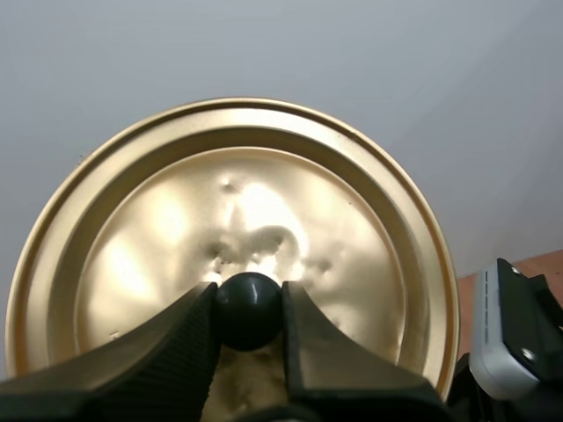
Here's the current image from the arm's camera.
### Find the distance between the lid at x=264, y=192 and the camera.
15.3 centimetres

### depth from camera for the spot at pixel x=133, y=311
13.8 centimetres

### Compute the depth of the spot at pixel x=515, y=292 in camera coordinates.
22.0 centimetres

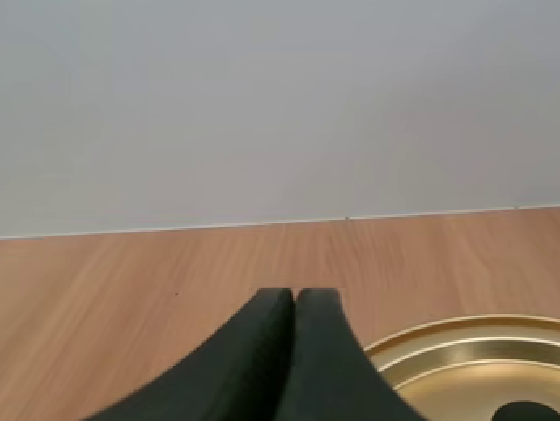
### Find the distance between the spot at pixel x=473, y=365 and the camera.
25.2 centimetres

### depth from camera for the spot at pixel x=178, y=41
45.9 centimetres

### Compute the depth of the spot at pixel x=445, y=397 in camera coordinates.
24.1 centimetres

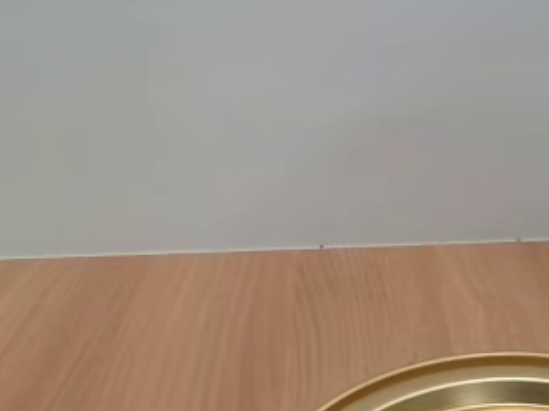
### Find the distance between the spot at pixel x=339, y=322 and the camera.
41.8 centimetres

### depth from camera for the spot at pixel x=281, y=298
44.9 centimetres

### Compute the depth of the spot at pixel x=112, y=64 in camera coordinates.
46.1 centimetres

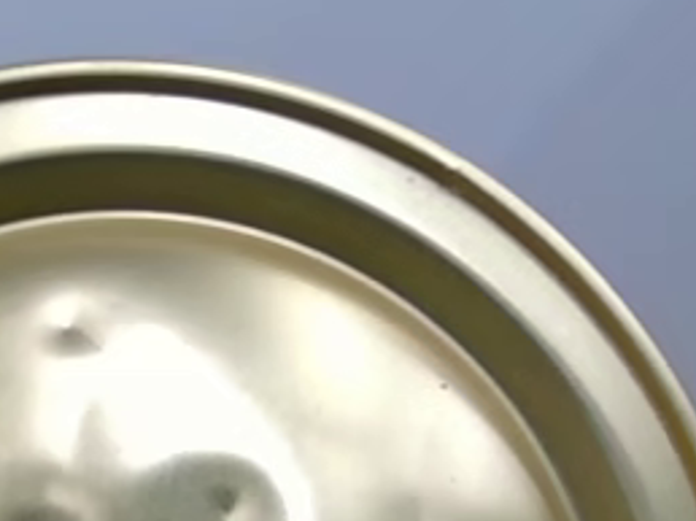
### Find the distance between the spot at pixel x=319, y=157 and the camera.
15.4 centimetres

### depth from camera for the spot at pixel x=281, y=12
43.8 centimetres

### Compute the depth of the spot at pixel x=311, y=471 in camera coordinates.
14.6 centimetres

